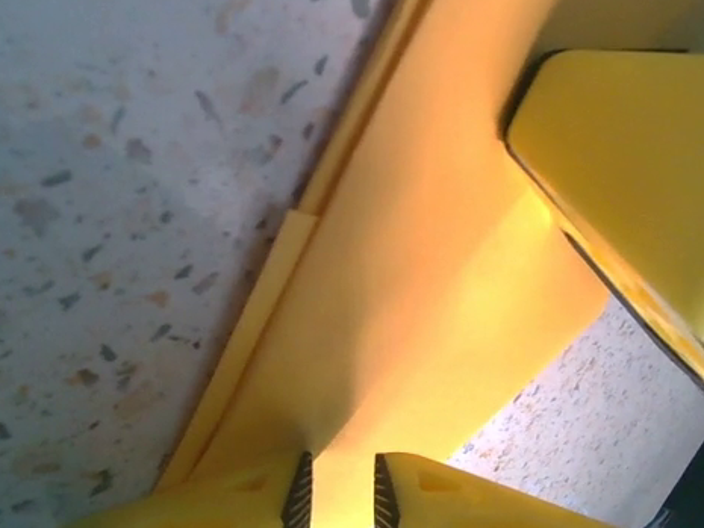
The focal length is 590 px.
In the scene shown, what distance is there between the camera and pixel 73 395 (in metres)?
0.059

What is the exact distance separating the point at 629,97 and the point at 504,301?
49 millimetres

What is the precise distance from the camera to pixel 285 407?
0.082 meters

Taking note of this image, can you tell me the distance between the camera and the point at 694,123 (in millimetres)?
70

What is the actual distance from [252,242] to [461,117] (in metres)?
0.034

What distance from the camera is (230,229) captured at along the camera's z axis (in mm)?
63

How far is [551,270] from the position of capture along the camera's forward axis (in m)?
0.124

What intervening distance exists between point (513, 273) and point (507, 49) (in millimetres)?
46

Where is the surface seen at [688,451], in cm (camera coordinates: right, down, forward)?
(27.9, 15.6, 49.6)

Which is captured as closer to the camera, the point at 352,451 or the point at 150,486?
the point at 150,486

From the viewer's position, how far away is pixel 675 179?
71 millimetres

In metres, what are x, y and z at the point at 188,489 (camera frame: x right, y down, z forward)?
(-0.021, 0.029, 0.075)

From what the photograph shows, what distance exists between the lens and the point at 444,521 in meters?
0.068

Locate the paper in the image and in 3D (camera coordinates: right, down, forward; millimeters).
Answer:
[423,265], at (11, 0, 90)

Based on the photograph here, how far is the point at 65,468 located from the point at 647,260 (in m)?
0.071

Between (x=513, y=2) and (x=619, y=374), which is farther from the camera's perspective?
(x=619, y=374)

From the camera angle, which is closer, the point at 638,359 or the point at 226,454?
the point at 226,454

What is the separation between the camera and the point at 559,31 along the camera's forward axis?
0.282 feet
